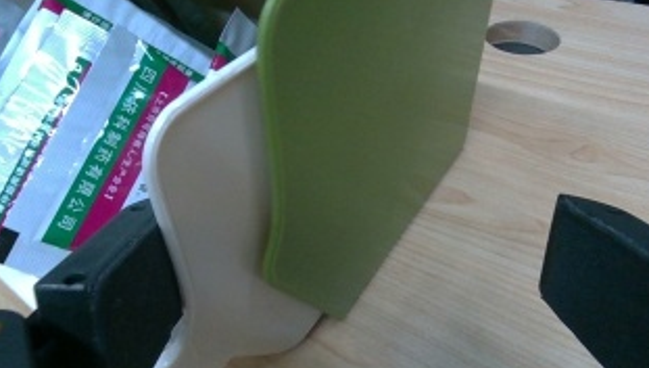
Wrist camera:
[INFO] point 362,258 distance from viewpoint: 6.4 inches
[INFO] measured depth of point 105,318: 2.4 inches
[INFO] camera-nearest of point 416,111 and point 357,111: point 357,111
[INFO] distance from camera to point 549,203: 8.1 inches
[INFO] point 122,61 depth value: 5.4 inches
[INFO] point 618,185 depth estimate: 8.3 inches
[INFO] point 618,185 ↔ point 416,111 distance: 4.8 inches
